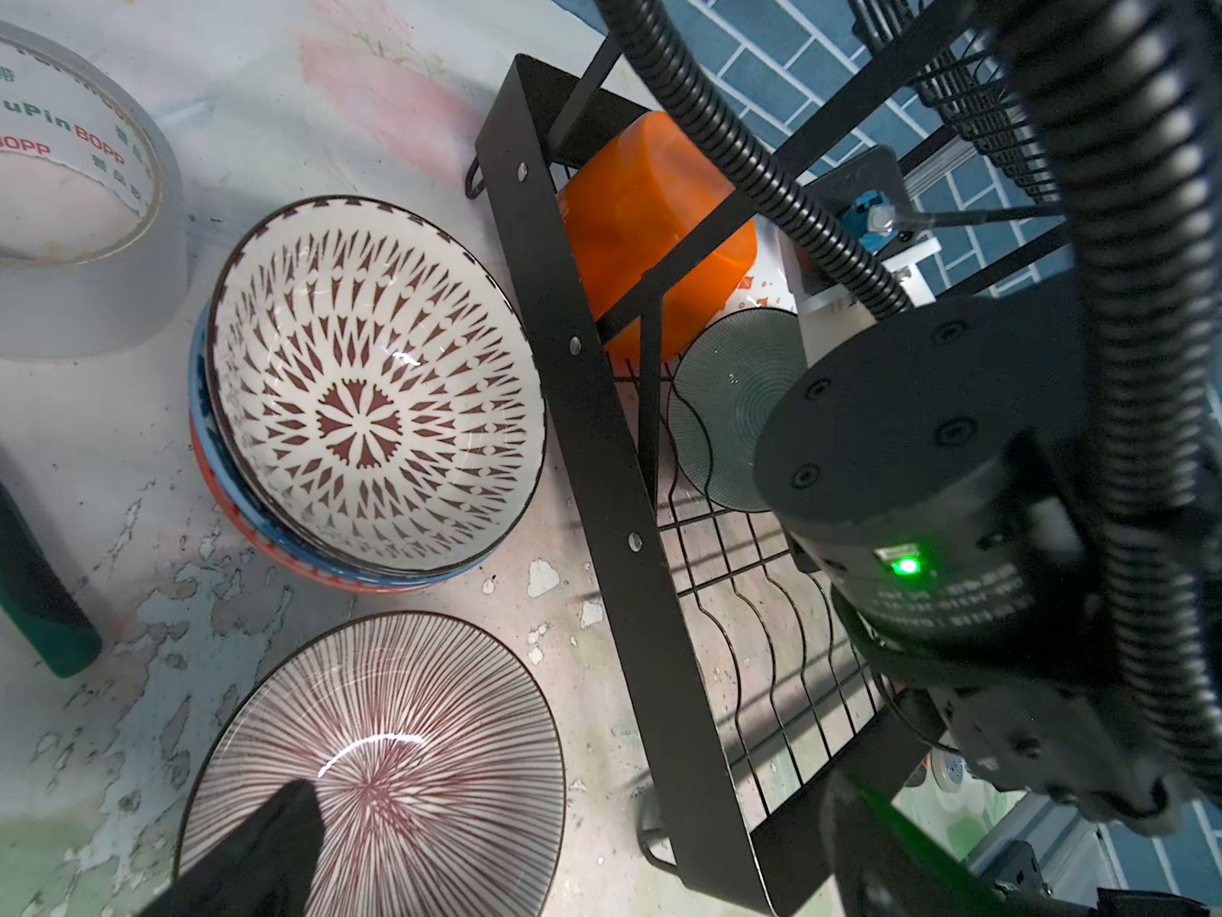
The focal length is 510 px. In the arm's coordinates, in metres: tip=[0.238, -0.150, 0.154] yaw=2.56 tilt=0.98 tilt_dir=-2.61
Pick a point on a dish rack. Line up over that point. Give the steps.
Dish rack: pixel (593, 381)
Where the gripper would land: (365, 759)
Error right in the image ≈ 0.071 m
Error up in the image ≈ 0.153 m
Image right, in the arm's axes = (cos(yaw), sin(yaw)) = (cos(2.56), sin(2.56)) = (-0.836, 0.549)
Image up, in the arm's axes = (-sin(yaw), cos(yaw)) = (-0.549, -0.836)
Move = error right * image right + error up * image up = 0.071 * (-0.836, 0.549) + 0.153 * (-0.549, -0.836) = (-0.143, -0.089) m
Target = tip + move = (0.238, -0.150) + (-0.143, -0.089) = (0.095, -0.239) m
Length of the move = sqrt((-0.143)^2 + (-0.089)^2) = 0.168 m
Already lined up (within 0.02 m)? 0.168 >= 0.02, so no
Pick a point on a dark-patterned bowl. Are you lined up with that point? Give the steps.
Dark-patterned bowl: pixel (370, 397)
Where the gripper would land: (365, 759)
Error right in the image ≈ -0.024 m
Error up in the image ≈ 0.124 m
Image right, in the arm's axes = (cos(yaw), sin(yaw)) = (cos(2.56), sin(2.56)) = (-0.836, 0.549)
Image up, in the arm's axes = (-sin(yaw), cos(yaw)) = (-0.549, -0.836)
Move = error right * image right + error up * image up = -0.024 * (-0.836, 0.549) + 0.124 * (-0.549, -0.836) = (-0.048, -0.117) m
Target = tip + move = (0.238, -0.150) + (-0.048, -0.117) = (0.190, -0.267) m
Length of the move = sqrt((-0.048)^2 + (-0.117)^2) = 0.126 m
Lined up (within 0.02 m)? 0.126 >= 0.02, so no
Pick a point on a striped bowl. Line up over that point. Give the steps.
Striped bowl: pixel (408, 754)
Where the gripper would land: (365, 759)
Error right in the image ≈ 0.017 m
Error up in the image ≈ 0.002 m
Image right, in the arm's axes = (cos(yaw), sin(yaw)) = (cos(2.56), sin(2.56)) = (-0.836, 0.549)
Image up, in the arm's axes = (-sin(yaw), cos(yaw)) = (-0.549, -0.836)
Move = error right * image right + error up * image up = 0.017 * (-0.836, 0.549) + 0.002 * (-0.549, -0.836) = (-0.015, 0.008) m
Target = tip + move = (0.238, -0.150) + (-0.015, 0.008) = (0.223, -0.142) m
Length of the move = sqrt((-0.015)^2 + 0.008^2) = 0.017 m
Already lined up (within 0.02 m)? 0.017 < 0.02, so yes
